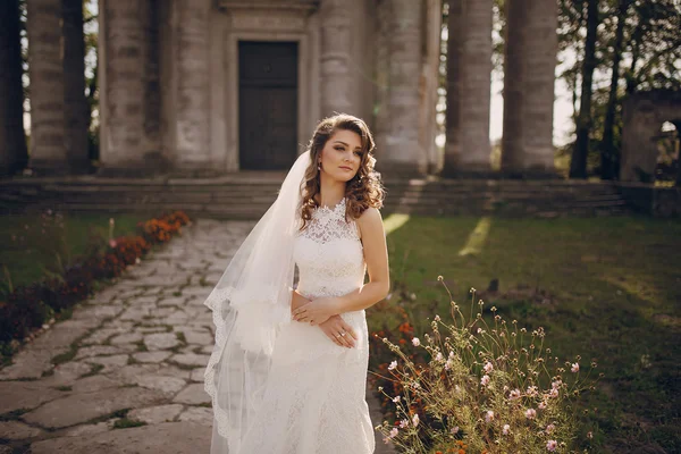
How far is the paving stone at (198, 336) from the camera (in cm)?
582.0
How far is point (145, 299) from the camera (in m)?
7.035
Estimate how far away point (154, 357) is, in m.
5.250
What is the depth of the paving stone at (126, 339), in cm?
569.5
